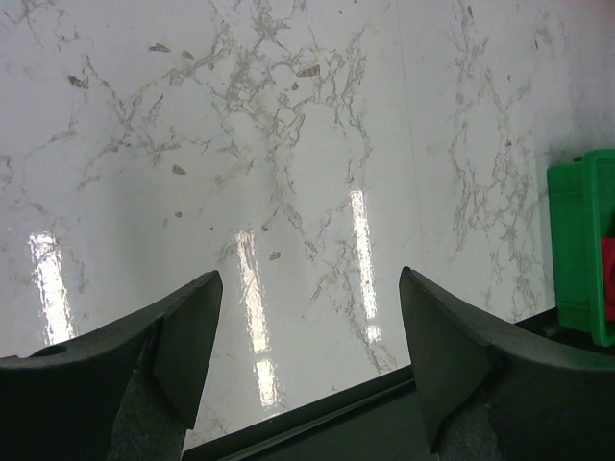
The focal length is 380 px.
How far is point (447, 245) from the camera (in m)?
0.420
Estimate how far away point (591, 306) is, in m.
0.470
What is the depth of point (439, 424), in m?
0.103
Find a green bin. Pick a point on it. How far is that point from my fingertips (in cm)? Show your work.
Where the fingertips would meet: at (308, 279), depth ≈ 14.9 cm
Green bin: at (581, 186), depth ≈ 46.5 cm
Forward = object depth − fingertip depth = 46.5 − 14.9 = 31.6 cm
Right of the fingertips ≈ 33.8 cm
Down from the fingertips ≈ -7.5 cm
Total distance = √(forward² + right² + down²) = √(31.6² + 33.8² + (-7.5)²) = 46.9 cm
